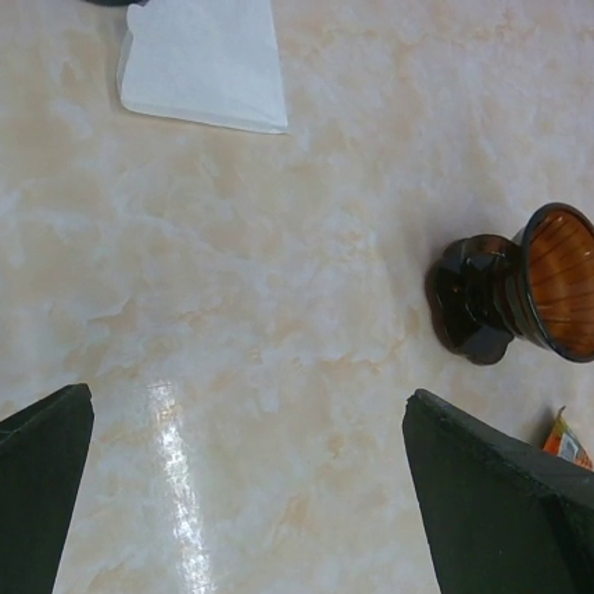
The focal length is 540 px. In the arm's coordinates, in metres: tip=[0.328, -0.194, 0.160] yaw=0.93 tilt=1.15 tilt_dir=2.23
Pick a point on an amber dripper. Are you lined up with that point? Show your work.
Amber dripper: at (497, 311)
Going straight down, the gripper lands at: (102, 424)
Offset right in the picture ≈ 0.251 m
Offset up in the picture ≈ 0.078 m
Picture right, in the arm's axes = (cos(yaw), sin(yaw)) = (cos(0.93), sin(0.93)) = (0.598, 0.802)
Picture up, in the arm's axes = (-sin(yaw), cos(yaw)) = (-0.802, 0.598)
Move = offset right · picture right + offset up · picture up = 0.251 · (0.598, 0.802) + 0.078 · (-0.802, 0.598) = (0.088, 0.248) m
Target = tip + move = (0.328, -0.194) + (0.088, 0.248) = (0.416, 0.054) m
Distance to move = √(0.088² + 0.248²) = 0.263 m
Lined up (within 0.02 m)? 0.263 ≥ 0.02, so no
